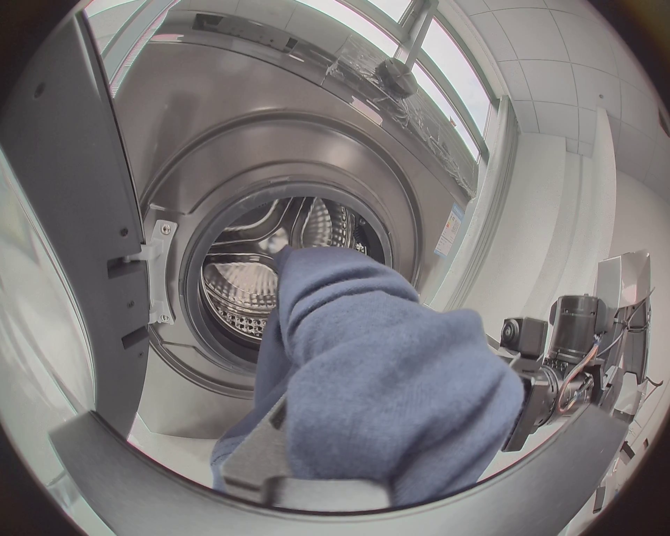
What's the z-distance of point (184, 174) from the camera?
13.9 centimeters.
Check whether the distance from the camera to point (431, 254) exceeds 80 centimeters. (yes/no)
No.
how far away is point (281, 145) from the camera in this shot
17.1 centimeters.
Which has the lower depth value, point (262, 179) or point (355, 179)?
Point (262, 179).
